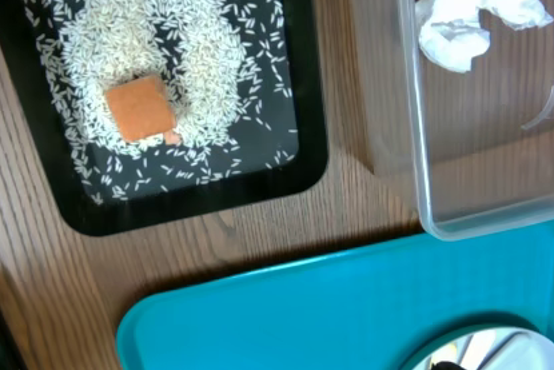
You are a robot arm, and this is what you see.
How much is the width of the orange cube? Round it. Write numbers in words. Answer: four centimetres
Camera-to-black tray range? Round it. Write numbers in words. Answer: thirty-two centimetres
